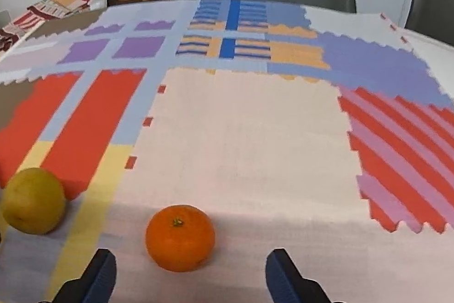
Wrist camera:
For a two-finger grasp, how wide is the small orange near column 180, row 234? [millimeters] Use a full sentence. A gripper closing on the small orange near column 180, row 234 needs an opening of about 40 mm.
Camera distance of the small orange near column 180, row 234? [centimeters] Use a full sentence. The camera sees the small orange near column 180, row 234 at a depth of 15.5 cm.
